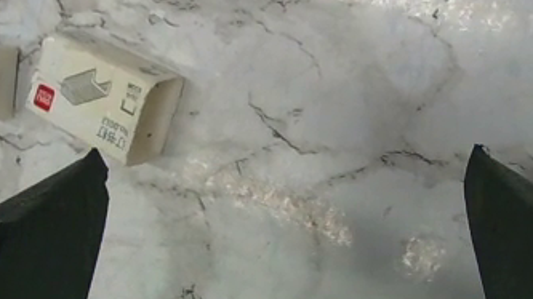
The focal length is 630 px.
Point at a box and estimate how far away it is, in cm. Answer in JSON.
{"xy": [108, 96], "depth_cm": 21.5}
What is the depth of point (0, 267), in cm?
9.9
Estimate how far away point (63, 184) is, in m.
0.126
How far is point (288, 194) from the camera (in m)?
0.203
